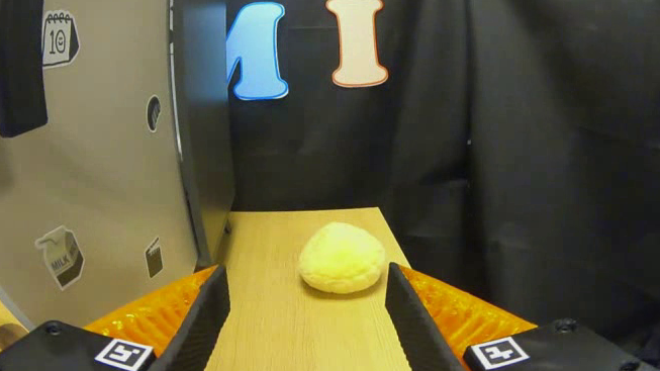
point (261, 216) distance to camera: 833 millimetres
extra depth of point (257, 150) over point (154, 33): 540 millimetres
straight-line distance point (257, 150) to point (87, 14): 655 millimetres
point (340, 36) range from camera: 725 millimetres
